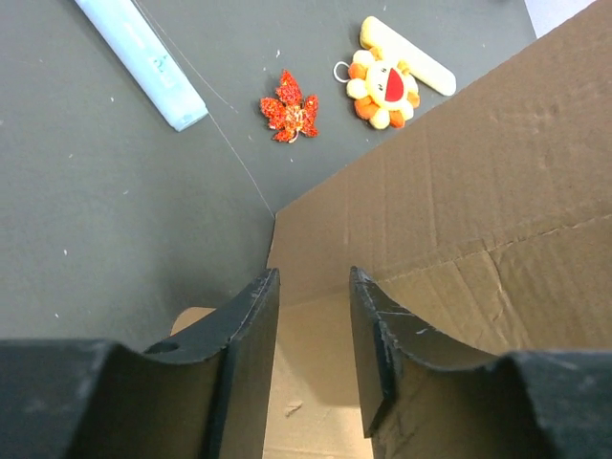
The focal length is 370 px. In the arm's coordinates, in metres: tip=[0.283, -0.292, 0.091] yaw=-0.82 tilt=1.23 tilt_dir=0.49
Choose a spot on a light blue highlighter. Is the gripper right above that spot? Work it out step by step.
Light blue highlighter: pixel (120, 23)
Where the gripper would land: (237, 294)
Gap right in the image ≈ -0.079 m
Gap up in the image ≈ 0.126 m
Image right, in the arm's axes = (cos(yaw), sin(yaw)) = (cos(-0.82), sin(-0.82)) = (0.682, -0.731)
Image up, in the arm's axes = (-sin(yaw), cos(yaw)) = (0.731, 0.682)
Move = gap right · image right + gap up · image up = -0.079 · (0.682, -0.731) + 0.126 · (0.731, 0.682) = (0.038, 0.144) m
Target = tip + move = (0.283, -0.292) + (0.038, 0.144) = (0.321, -0.148) m
Length of the move = √(0.038² + 0.144²) = 0.149 m
Lined up (within 0.02 m)? 0.149 ≥ 0.02, so no
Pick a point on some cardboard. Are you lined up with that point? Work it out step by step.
Cardboard: pixel (476, 215)
Where the gripper would land: (237, 294)
Gap right in the image ≈ 0.019 m
Gap up in the image ≈ 0.013 m
Image right, in the arm's axes = (cos(yaw), sin(yaw)) = (cos(-0.82), sin(-0.82)) = (0.682, -0.731)
Image up, in the arm's axes = (-sin(yaw), cos(yaw)) = (0.731, 0.682)
Move = gap right · image right + gap up · image up = 0.019 · (0.682, -0.731) + 0.013 · (0.731, 0.682) = (0.022, -0.005) m
Target = tip + move = (0.283, -0.292) + (0.022, -0.005) = (0.305, -0.297) m
Length of the move = √(0.022² + (-0.005)²) = 0.023 m
Lined up (within 0.02 m)? 0.023 ≥ 0.02, so no
